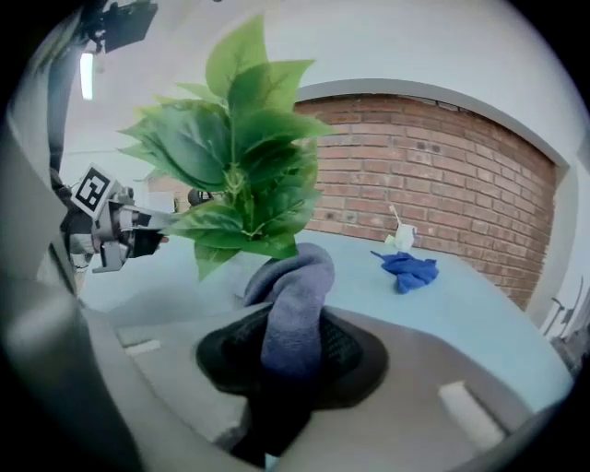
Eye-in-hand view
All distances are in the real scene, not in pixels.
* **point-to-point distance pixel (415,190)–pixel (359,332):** 65.5 cm
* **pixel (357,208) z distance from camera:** 58.4 cm
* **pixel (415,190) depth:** 45.8 cm
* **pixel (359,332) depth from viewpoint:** 6.1 cm
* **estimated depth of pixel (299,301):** 8.8 cm
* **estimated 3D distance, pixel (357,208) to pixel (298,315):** 59.7 cm
